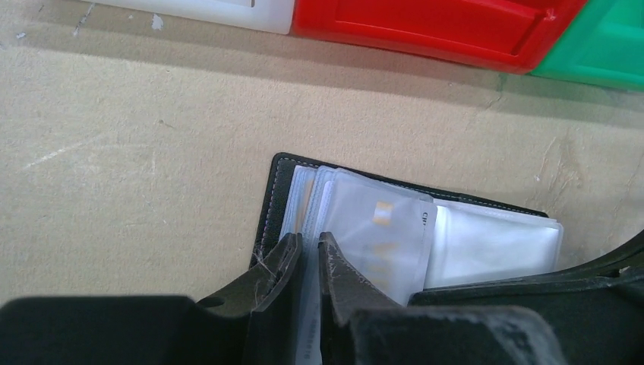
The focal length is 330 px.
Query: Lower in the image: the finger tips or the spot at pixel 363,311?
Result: The spot at pixel 363,311.
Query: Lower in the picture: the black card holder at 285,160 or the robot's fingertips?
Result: The robot's fingertips.
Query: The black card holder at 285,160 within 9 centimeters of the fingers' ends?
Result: Yes.
